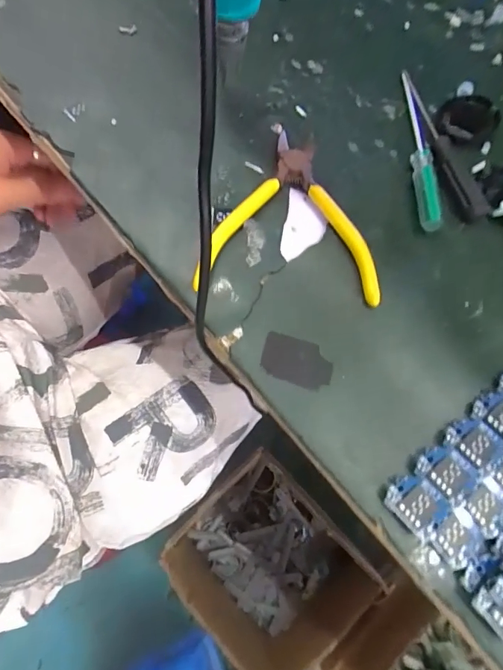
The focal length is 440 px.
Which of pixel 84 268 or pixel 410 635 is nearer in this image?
pixel 84 268

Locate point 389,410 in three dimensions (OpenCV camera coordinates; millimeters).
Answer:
(75, 41, 237)

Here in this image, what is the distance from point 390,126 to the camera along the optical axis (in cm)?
29.2

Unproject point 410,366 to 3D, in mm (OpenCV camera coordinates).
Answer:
(89, 18, 244)

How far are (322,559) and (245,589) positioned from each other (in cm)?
15.4

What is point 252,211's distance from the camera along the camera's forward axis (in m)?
0.266

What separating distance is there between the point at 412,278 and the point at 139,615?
862 mm

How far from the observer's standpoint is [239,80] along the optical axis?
0.931 feet

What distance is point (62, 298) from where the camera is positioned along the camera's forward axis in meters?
0.471

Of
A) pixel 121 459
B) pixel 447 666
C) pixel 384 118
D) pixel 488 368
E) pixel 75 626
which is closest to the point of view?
pixel 488 368

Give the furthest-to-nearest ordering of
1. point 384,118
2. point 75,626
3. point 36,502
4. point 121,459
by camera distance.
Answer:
1. point 75,626
2. point 121,459
3. point 36,502
4. point 384,118

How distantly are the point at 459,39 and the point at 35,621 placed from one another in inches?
41.47

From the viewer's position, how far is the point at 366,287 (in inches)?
9.71

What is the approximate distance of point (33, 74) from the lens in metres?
0.479

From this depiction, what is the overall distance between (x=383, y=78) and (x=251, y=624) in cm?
86.0

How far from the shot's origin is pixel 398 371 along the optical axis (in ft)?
0.799

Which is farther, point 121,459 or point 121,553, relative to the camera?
point 121,553

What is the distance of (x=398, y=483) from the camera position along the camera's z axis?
8.54 inches

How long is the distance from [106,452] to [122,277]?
0.229 meters

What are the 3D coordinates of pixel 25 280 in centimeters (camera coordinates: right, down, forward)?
(-23.3, -5.6, 44.9)

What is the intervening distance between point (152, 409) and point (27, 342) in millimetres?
138

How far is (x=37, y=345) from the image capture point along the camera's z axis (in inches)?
16.83

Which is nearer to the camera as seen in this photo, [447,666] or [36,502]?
[36,502]
